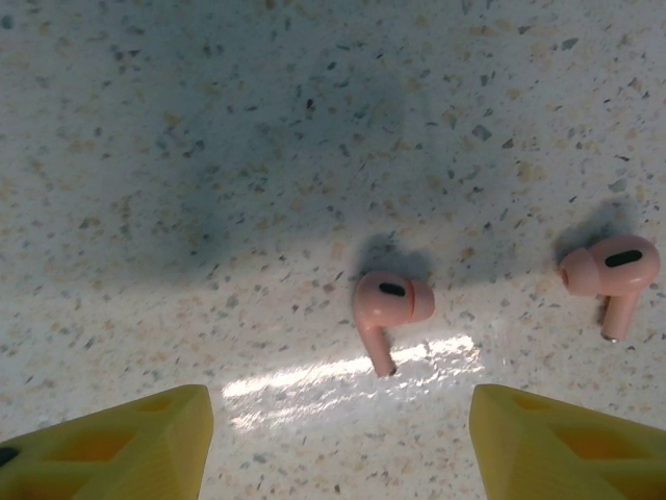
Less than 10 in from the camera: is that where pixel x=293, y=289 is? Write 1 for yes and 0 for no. 1
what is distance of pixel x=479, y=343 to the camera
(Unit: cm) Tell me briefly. Seen from the camera, pixel x=479, y=343 lies at a depth of 12.3 cm.
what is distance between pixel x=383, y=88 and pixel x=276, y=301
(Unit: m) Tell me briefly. The estimated distance from pixel x=276, y=301 to pixel x=383, y=88 is 0.066 m.
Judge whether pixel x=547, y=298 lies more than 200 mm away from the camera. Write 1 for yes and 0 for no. 0
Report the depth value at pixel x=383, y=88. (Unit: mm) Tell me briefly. The z-distance from the camera to pixel x=383, y=88 is 102 mm.
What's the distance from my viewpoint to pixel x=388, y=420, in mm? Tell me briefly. The depth of pixel x=388, y=420 is 132 mm.
